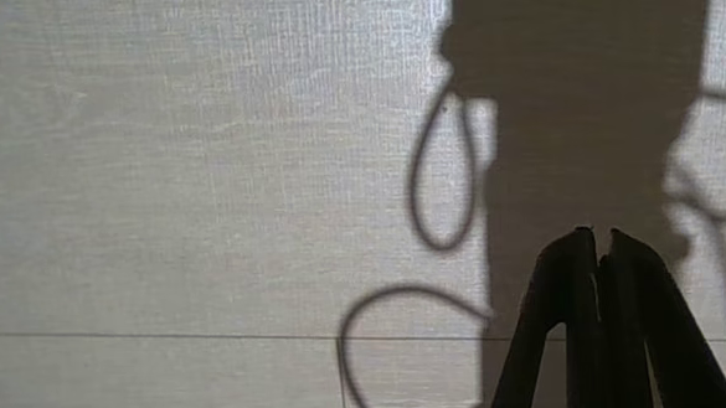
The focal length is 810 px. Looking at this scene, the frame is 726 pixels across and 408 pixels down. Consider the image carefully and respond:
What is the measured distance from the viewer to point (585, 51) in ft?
1.35

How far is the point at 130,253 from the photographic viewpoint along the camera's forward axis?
50.1 centimetres

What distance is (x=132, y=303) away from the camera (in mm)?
511

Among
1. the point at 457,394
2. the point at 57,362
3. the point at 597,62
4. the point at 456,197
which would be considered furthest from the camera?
the point at 57,362

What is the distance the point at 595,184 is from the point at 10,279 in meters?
0.35

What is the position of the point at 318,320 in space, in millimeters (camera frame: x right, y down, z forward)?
(-25, 69, 489)

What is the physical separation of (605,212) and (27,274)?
33.8 cm

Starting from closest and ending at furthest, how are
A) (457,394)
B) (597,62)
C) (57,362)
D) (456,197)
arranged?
(597,62) < (456,197) < (457,394) < (57,362)

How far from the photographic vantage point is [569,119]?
1.385ft

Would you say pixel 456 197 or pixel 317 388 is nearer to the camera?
pixel 456 197

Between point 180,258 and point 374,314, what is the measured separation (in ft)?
0.38

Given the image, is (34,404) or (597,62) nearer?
(597,62)

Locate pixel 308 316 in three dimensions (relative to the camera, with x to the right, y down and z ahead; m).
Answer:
(-0.030, 0.067, 0.490)

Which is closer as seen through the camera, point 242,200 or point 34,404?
point 242,200

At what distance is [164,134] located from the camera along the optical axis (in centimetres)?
47.3

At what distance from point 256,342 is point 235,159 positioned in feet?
0.37

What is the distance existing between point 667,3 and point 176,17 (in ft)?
0.82

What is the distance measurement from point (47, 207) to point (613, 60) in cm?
32.6

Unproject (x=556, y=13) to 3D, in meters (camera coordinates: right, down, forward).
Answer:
(0.098, -0.096, 0.408)

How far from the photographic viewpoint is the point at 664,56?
40.2cm

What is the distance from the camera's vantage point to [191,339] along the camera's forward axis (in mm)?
511

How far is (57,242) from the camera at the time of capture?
1.669 ft

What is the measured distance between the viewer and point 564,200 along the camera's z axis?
1.429ft
